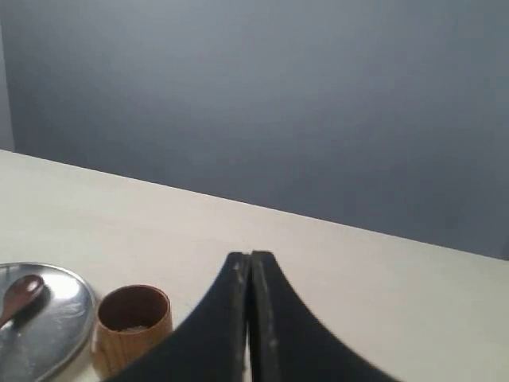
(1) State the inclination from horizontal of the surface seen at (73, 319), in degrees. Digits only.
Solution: 15
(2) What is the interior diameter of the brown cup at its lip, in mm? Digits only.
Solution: 64
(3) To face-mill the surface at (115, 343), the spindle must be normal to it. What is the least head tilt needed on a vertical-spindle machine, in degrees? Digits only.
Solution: 82
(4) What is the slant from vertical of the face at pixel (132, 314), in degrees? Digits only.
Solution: 3
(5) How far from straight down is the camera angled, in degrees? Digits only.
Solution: 65
